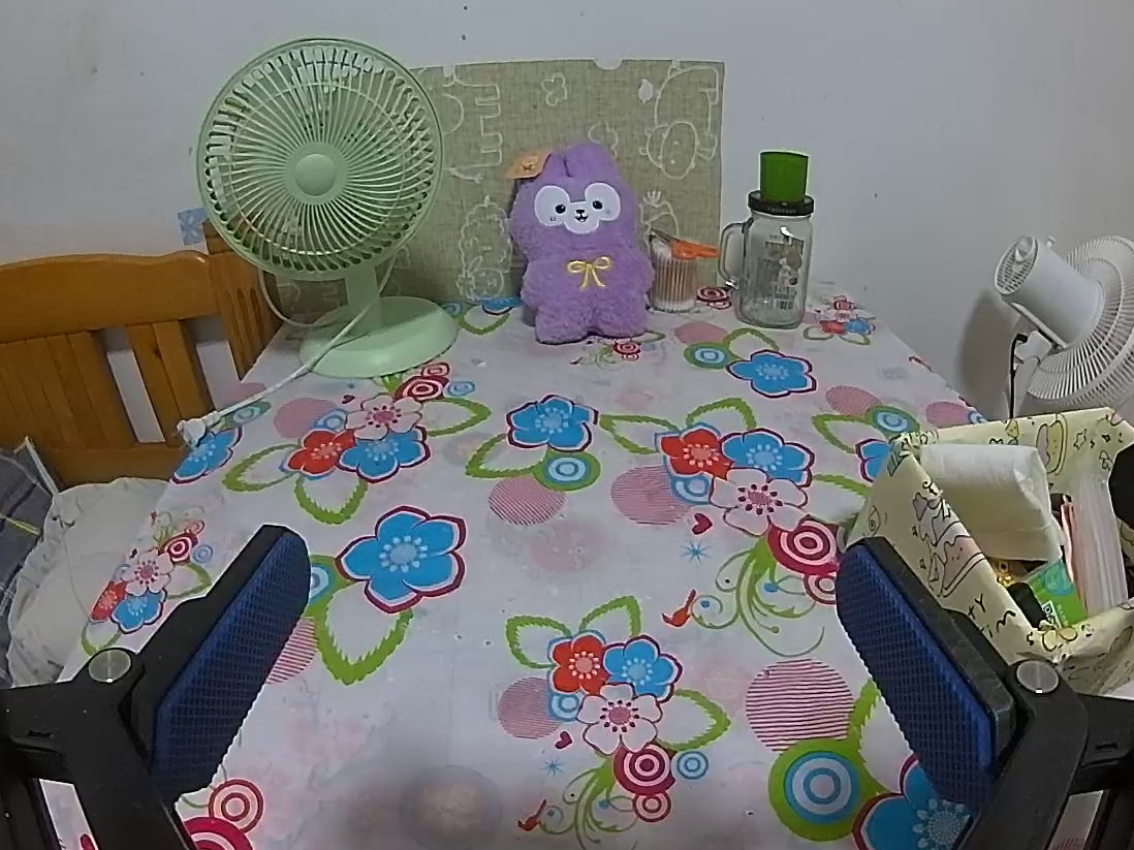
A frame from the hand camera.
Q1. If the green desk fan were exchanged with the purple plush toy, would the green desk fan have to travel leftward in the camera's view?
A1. no

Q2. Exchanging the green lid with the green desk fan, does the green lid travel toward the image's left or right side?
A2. left

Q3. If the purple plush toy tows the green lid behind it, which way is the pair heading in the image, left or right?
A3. left

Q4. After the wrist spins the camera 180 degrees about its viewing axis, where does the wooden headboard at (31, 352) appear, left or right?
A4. right

